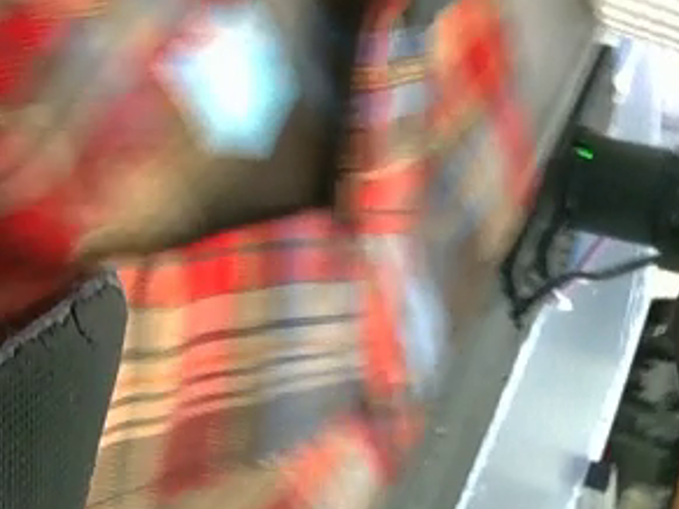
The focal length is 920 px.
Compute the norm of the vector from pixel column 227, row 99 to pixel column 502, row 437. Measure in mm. The distance is about 455 millimetres.
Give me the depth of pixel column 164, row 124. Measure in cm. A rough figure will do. It's roughly 16 centimetres from the lens.
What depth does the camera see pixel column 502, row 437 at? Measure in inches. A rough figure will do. Approximately 23 inches.
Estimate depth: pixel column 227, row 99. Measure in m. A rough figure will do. Maybe 0.18 metres.
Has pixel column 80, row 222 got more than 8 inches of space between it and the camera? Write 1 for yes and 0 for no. 0
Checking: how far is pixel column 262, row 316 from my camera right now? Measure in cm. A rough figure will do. Depth: 20 centimetres.
